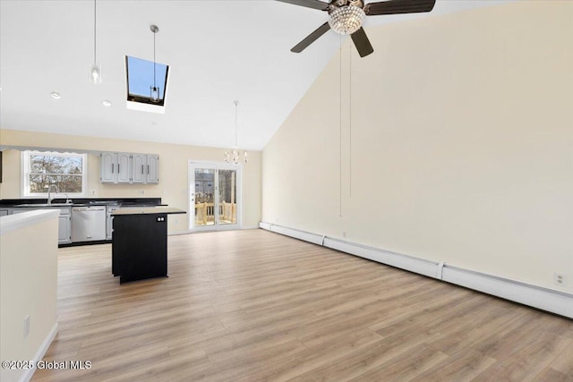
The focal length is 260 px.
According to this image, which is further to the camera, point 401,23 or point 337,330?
point 401,23

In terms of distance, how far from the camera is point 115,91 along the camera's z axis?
5059 millimetres

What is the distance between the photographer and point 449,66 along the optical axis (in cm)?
352

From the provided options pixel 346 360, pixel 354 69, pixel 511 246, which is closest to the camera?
pixel 346 360

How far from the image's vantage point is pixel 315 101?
606cm

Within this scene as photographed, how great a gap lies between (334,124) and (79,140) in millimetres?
6176

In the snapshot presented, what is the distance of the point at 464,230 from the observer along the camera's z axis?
3.39 meters

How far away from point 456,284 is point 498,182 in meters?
1.40

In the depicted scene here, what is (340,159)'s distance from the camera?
212 inches

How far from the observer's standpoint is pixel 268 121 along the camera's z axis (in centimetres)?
704

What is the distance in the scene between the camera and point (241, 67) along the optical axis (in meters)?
5.04

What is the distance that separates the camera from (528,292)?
9.11 ft

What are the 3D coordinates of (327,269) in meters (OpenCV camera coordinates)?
(0.65, 1.25, 4.05)

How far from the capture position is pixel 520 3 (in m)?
2.88

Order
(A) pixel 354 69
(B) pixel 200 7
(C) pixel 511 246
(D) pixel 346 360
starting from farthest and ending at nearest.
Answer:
(A) pixel 354 69 → (B) pixel 200 7 → (C) pixel 511 246 → (D) pixel 346 360

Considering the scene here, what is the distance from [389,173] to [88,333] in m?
4.37

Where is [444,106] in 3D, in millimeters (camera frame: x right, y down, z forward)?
(2220, -1182, 3592)

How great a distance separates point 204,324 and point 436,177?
3.52 meters

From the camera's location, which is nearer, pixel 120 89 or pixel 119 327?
pixel 119 327

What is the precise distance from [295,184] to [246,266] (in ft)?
10.4

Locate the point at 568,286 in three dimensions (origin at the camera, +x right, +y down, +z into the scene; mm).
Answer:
(2846, 965, 2576)

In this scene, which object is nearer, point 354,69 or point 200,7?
point 200,7

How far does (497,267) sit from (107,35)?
6300 mm
